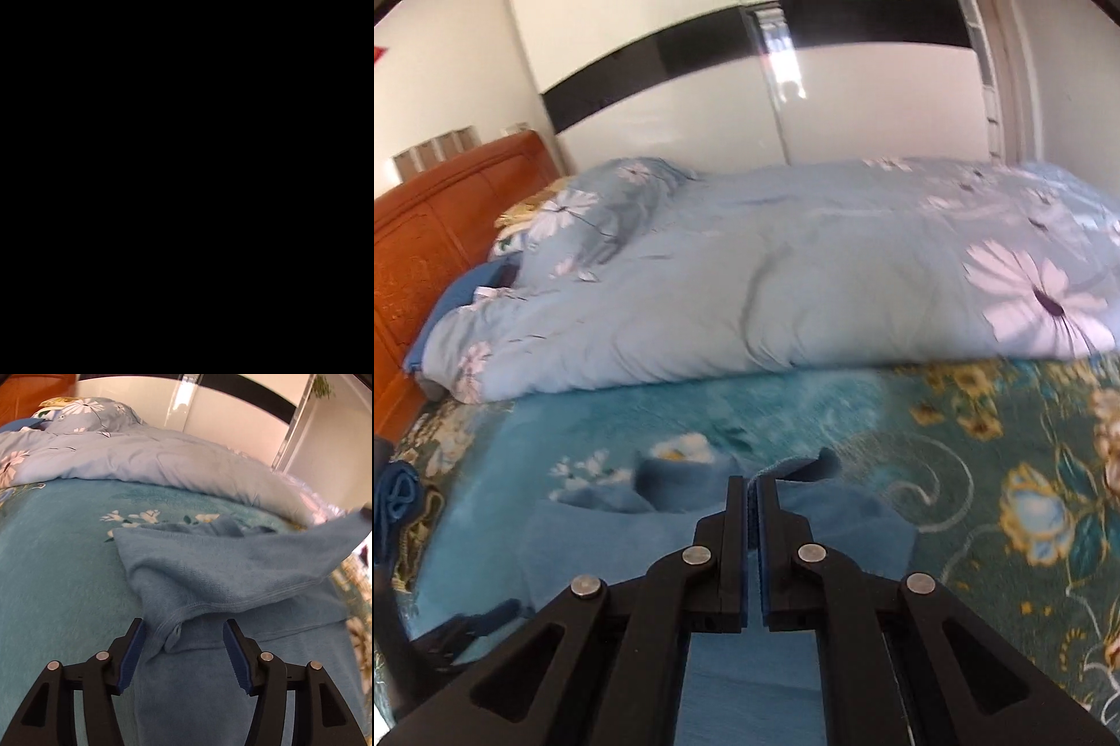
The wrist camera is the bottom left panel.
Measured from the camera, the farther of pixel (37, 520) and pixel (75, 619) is pixel (37, 520).
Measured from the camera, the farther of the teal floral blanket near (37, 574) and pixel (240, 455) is pixel (240, 455).
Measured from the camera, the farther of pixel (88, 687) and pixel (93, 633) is pixel (93, 633).
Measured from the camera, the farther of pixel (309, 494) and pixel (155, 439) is pixel (309, 494).
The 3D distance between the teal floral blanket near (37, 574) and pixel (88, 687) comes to 15.3 centimetres.
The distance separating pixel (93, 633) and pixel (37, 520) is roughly 20.4 centimetres.
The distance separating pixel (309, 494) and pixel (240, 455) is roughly 59.7 centimetres.
